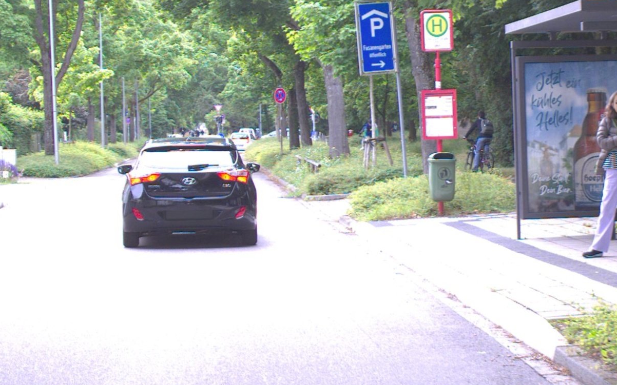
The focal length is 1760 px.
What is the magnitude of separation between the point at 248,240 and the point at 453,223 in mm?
2844

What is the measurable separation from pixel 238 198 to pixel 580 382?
40.5 ft

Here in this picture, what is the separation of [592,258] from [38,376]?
7489mm

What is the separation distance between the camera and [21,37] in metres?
66.5

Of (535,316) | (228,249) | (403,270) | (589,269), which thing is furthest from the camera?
(228,249)

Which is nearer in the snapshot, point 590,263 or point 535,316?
point 535,316

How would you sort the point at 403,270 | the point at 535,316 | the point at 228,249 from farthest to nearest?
the point at 228,249, the point at 403,270, the point at 535,316

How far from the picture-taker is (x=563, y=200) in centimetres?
2018

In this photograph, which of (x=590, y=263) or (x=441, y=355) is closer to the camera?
(x=441, y=355)

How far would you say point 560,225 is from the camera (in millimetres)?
22251

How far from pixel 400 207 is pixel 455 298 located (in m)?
11.1

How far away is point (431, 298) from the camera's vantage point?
15.5 meters

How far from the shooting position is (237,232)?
2308 centimetres

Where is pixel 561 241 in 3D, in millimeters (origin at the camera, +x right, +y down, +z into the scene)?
(2850, 547, 19710)

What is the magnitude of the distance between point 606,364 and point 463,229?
12196 millimetres

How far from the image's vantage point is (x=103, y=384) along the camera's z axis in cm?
1061

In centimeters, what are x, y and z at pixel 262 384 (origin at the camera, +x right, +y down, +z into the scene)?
(-27, 114, 1053)

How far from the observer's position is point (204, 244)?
76.1 ft

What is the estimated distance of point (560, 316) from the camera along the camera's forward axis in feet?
40.4

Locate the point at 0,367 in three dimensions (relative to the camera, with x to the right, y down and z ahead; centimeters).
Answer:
(-195, 111, 1129)

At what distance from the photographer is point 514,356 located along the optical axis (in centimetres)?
1172

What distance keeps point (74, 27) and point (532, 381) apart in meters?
70.8
